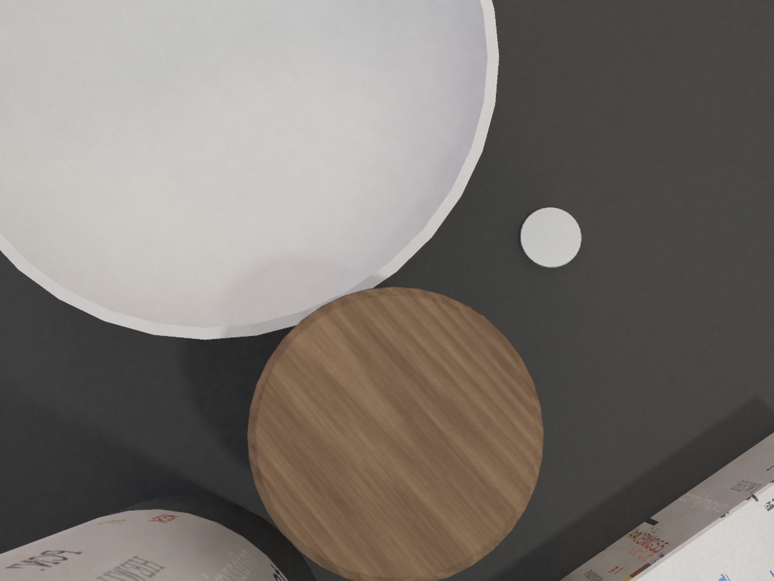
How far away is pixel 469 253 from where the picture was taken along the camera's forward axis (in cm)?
28.5

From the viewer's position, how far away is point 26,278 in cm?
28.5

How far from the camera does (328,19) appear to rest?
290 millimetres

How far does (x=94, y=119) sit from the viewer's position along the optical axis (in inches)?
11.12

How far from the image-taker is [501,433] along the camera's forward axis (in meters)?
0.18

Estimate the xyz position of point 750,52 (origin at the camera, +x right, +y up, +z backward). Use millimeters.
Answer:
(116, 76, -293)

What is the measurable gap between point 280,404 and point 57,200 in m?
0.12

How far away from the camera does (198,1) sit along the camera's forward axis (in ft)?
0.95

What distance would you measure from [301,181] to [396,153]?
0.103ft

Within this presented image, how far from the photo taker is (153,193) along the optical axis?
0.28 metres

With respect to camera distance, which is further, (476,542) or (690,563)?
(690,563)

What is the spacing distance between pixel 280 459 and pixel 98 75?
159 millimetres

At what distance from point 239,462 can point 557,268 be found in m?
0.11

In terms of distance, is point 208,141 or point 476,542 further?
point 208,141

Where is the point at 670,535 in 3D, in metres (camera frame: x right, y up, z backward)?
(0.076, -0.066, -0.247)

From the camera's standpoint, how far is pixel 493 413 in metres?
0.18

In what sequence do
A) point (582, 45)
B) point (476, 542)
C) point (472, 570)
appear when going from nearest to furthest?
point (476, 542), point (472, 570), point (582, 45)

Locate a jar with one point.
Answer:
(395,436)
